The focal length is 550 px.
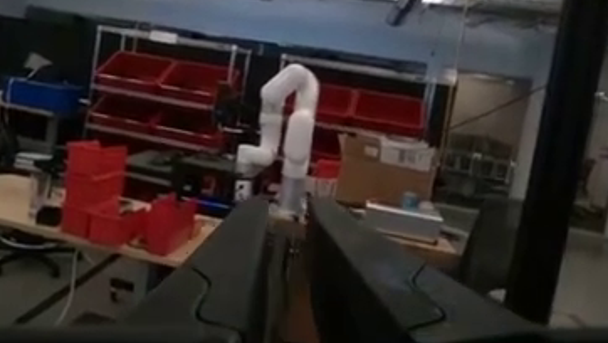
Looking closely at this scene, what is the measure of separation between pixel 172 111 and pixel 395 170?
263.8cm

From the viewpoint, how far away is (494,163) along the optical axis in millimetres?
5181

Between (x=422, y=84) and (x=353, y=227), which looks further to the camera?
(x=422, y=84)

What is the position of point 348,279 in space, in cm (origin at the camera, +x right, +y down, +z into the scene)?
(0.6, 1.6, 8.2)

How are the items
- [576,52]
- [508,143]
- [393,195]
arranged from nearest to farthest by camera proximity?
[576,52]
[393,195]
[508,143]

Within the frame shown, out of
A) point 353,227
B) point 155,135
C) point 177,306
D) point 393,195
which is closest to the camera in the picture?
point 177,306

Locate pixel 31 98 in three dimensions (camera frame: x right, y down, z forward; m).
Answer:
(-2.488, -0.660, 4.678)

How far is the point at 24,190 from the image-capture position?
2721 millimetres

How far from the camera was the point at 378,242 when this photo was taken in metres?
0.09

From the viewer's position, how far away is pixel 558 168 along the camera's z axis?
56.2 cm

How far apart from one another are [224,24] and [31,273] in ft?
9.56

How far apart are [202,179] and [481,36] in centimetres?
327.1

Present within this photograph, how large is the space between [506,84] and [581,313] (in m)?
2.04

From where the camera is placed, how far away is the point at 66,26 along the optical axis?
5.09m

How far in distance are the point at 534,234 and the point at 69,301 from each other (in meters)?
3.35

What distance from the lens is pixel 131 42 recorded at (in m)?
5.11

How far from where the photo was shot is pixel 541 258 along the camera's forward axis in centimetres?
58.2

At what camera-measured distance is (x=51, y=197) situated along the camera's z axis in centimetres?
243.1

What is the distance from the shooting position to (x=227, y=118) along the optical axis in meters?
4.13

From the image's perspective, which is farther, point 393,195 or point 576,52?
point 393,195

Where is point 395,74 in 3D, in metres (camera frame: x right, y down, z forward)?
(0.839, -0.907, 5.139)

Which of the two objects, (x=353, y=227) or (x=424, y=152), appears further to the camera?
(x=424, y=152)

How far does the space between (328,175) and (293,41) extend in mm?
2763
